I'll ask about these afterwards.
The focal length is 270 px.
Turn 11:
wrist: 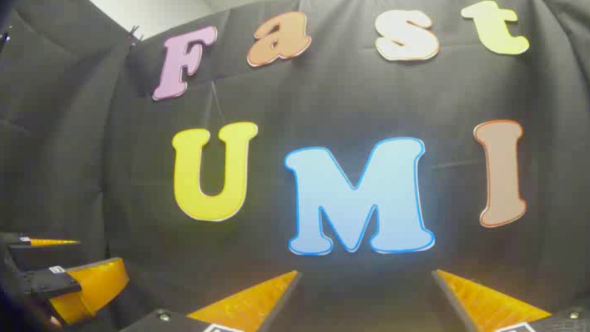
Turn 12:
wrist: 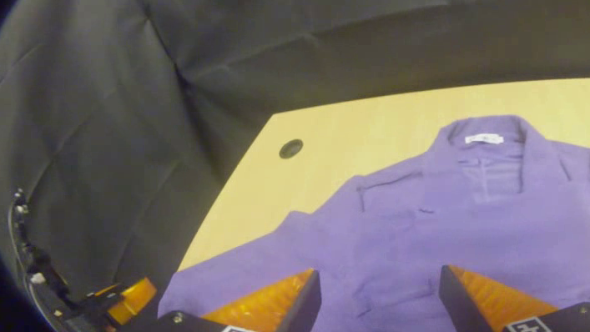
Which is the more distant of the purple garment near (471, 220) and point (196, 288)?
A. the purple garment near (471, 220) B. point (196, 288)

B.

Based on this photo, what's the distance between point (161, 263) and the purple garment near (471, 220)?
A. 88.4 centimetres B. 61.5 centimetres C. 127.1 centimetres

C.

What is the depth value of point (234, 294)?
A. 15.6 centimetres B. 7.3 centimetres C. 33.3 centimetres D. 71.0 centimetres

C.

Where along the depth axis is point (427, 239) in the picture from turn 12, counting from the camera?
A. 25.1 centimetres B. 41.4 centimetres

A.

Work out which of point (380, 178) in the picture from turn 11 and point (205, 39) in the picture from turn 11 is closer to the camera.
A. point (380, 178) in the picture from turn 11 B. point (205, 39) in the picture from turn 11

A.

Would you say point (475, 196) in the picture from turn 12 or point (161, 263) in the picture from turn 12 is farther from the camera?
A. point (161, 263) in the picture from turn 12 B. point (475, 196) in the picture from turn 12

A.

